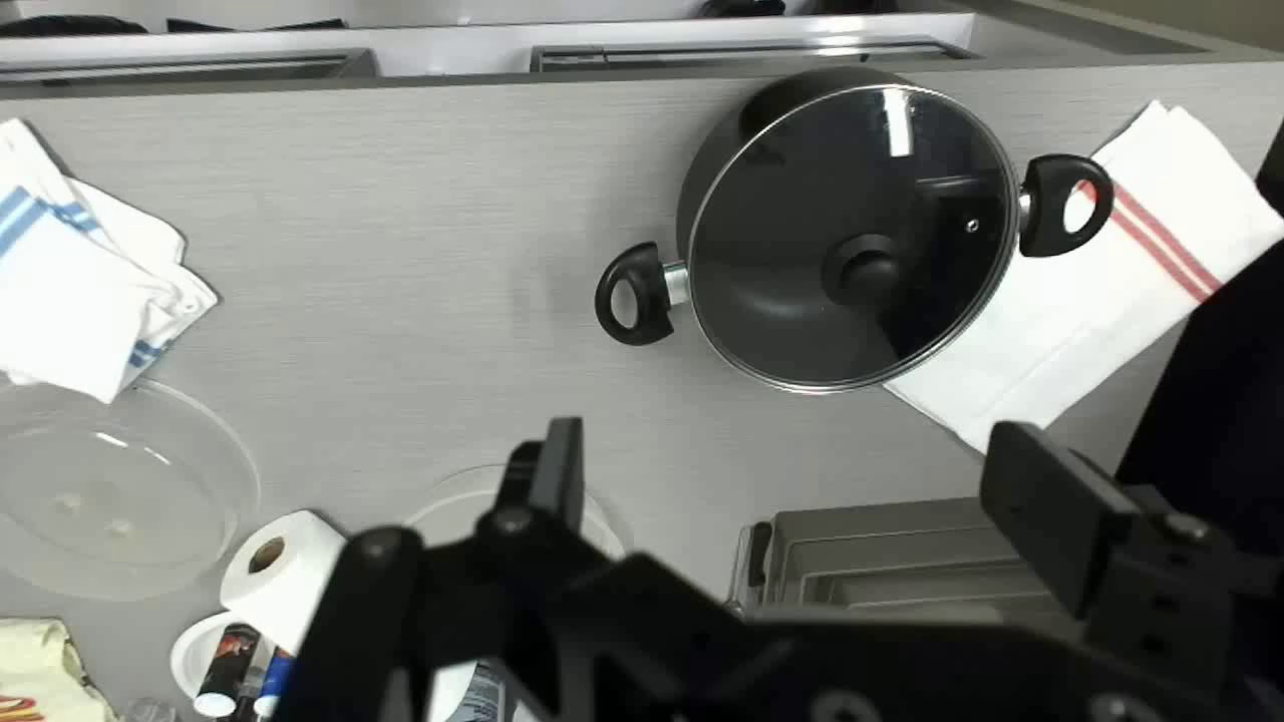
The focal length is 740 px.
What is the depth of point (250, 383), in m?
0.68
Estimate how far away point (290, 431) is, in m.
0.71
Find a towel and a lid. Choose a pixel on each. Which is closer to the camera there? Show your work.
Towel: at (1085, 304), depth ≈ 72.0 cm
Lid: at (854, 237), depth ≈ 51.8 cm
Comparison: 51.8 < 72.0
Answer: lid
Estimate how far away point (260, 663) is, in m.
0.83
